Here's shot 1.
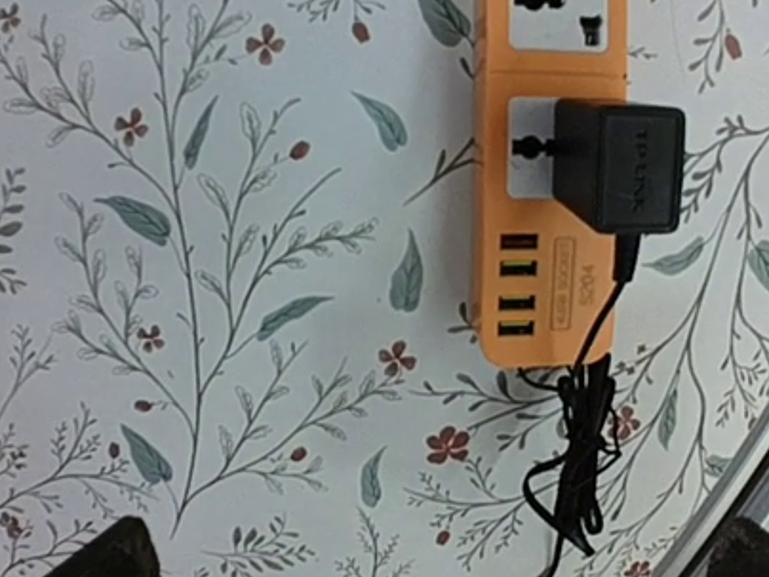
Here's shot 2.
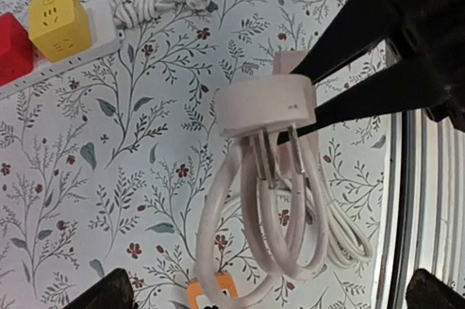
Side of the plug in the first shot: right.
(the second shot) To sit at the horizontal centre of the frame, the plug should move right.
